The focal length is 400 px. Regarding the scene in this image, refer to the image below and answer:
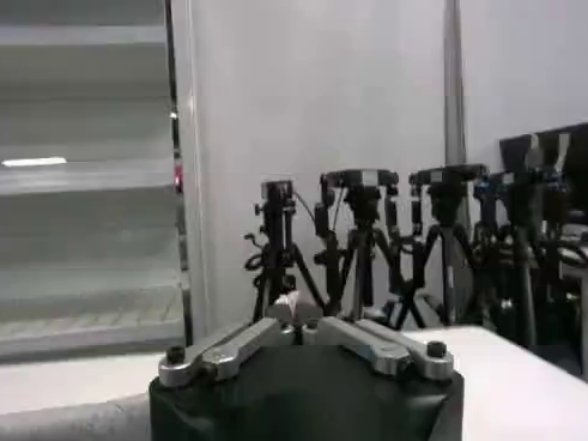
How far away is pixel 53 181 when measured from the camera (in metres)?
0.905

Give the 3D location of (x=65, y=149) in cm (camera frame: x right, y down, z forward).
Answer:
(-74.4, -23.1, 126.6)

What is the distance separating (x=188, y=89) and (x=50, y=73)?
1.378 feet

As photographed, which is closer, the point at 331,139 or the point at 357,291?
the point at 357,291

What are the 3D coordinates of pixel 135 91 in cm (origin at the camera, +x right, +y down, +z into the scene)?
(-52.2, -42.3, 129.7)

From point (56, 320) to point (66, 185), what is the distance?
36.8 centimetres

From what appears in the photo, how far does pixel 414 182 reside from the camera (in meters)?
1.370

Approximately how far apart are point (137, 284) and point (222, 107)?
733 millimetres

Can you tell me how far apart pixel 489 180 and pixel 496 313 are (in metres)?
0.364

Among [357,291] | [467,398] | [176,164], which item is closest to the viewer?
[467,398]

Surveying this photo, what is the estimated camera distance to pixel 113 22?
1305 mm

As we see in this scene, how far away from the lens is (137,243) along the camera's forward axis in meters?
1.282

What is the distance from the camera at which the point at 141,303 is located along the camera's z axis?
112.5 centimetres

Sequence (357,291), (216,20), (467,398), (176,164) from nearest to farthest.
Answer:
(467,398)
(176,164)
(357,291)
(216,20)

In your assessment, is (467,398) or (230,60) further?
(230,60)

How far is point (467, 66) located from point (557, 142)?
0.527 metres

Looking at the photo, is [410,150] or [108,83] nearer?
[108,83]

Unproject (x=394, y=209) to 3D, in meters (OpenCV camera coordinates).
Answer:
(0.329, -0.037, 1.312)

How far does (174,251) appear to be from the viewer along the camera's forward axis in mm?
1303

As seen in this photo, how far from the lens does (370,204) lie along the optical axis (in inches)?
45.99

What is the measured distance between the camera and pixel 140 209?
128.1 cm

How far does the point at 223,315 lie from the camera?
60.13 inches

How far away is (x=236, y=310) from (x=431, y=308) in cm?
71.9
